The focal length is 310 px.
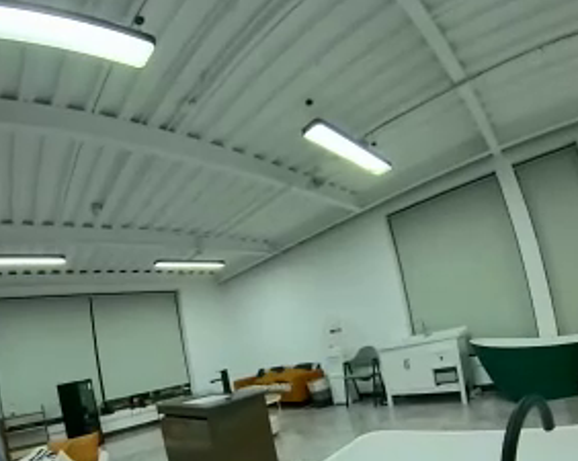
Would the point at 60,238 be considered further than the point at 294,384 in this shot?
No

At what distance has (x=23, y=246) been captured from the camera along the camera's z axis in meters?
3.278

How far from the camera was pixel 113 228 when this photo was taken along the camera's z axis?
381.2 centimetres

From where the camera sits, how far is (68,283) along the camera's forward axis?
15.109 ft

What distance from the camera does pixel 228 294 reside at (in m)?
5.715

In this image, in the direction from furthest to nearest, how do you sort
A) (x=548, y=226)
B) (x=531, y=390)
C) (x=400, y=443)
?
(x=548, y=226) > (x=531, y=390) > (x=400, y=443)

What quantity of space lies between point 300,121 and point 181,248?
2.647 m

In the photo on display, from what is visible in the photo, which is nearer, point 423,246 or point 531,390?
point 531,390

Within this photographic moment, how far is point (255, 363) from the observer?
17.343 feet

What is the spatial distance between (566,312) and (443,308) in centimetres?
148.8

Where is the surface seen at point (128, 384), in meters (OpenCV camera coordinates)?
(-2.834, 2.528, 4.529)

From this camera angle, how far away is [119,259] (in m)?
4.745

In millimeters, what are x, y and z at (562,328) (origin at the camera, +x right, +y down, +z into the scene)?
(3092, 920, 2675)

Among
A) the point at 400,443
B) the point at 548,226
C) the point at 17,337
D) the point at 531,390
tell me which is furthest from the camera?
the point at 17,337

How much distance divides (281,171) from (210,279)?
3.160m

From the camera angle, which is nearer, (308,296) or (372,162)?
(372,162)

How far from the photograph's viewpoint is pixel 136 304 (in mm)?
5267

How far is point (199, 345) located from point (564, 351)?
5440 millimetres

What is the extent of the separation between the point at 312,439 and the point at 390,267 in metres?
2.554

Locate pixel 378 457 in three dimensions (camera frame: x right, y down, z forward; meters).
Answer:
(0.354, 0.859, 0.952)

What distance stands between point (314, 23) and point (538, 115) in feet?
9.464

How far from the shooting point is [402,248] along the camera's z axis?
13.909 feet

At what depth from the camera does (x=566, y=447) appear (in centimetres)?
63.3
